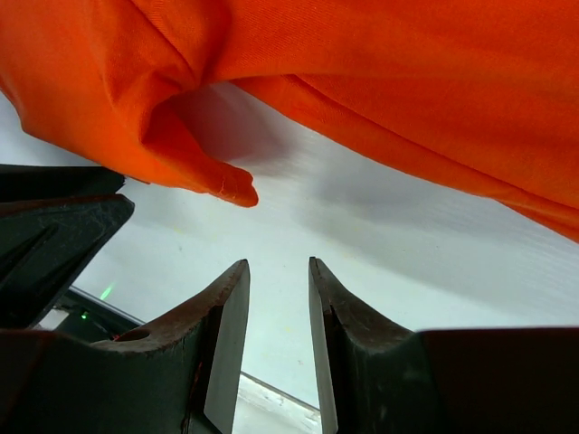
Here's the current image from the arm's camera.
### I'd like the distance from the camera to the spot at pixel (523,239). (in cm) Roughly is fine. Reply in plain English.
Estimated at 14 cm.

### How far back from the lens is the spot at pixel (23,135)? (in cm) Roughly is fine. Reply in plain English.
Somewhere near 24 cm.

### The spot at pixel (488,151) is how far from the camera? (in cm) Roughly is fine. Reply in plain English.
Estimated at 11 cm.

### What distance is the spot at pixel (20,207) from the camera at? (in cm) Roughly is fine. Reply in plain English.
Maybe 16 cm.

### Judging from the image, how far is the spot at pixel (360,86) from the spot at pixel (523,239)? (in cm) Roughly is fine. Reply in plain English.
I get 9 cm.

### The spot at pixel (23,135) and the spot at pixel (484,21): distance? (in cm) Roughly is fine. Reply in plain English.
The distance is about 27 cm.

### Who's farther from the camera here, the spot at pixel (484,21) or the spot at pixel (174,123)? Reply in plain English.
I'd go with the spot at pixel (174,123).

